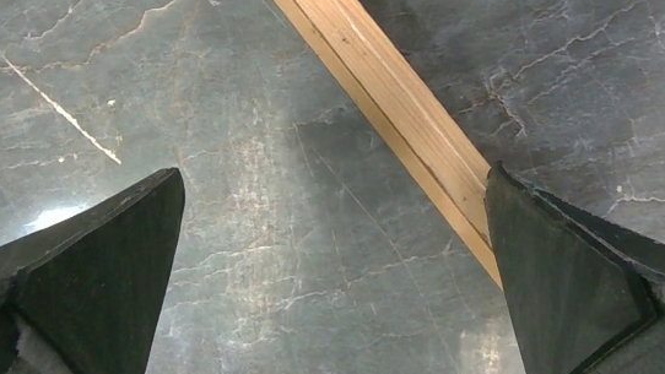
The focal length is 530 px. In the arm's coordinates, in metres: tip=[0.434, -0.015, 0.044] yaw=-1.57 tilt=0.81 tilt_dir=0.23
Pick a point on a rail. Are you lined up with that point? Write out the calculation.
Rail: at (335, 32)
Spot straight below the gripper: (357, 157)
Offset right in the image ≈ -0.003 m
Offset up in the image ≈ 0.042 m
Image right, in the arm's axes = (cos(yaw), sin(yaw)) = (cos(-1.57), sin(-1.57)) = (0.001, -1.000)
Image up, in the arm's axes = (-sin(yaw), cos(yaw)) = (1.000, 0.001)
Move = offset right * image right + offset up * image up = -0.003 * (0.001, -1.000) + 0.042 * (1.000, 0.001) = (0.042, 0.003) m
New position = tip + move = (0.434, -0.015) + (0.042, 0.003) = (0.476, -0.012) m
Distance to move = sqrt(0.042^2 + 0.003^2) = 0.042 m
Lined up (within 0.02 m)? 0.042 >= 0.02, so no
